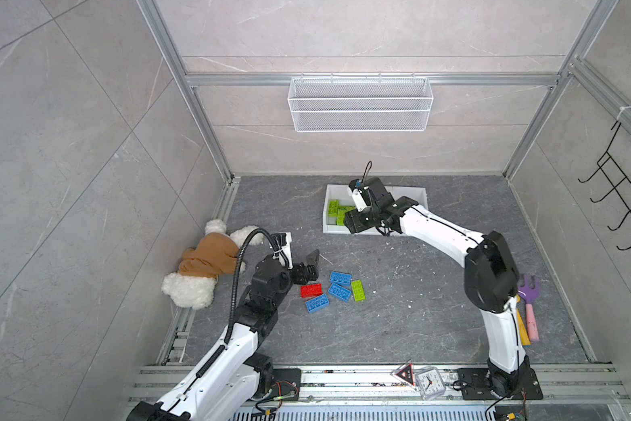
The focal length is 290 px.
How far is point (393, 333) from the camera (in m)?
0.83
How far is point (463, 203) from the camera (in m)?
1.15
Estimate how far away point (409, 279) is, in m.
0.94
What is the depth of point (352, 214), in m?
0.83
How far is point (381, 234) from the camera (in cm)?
80.6
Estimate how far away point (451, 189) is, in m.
1.20
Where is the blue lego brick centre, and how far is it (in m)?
(337, 291), 0.892 m
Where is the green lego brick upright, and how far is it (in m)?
(358, 291), 0.904 m
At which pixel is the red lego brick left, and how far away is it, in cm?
(307, 290), 89.3 cm
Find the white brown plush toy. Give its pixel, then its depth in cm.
(212, 258), 90.5 cm
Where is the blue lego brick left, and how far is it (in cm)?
(313, 305), 87.2 cm
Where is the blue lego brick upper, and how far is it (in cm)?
(345, 279), 91.9 cm
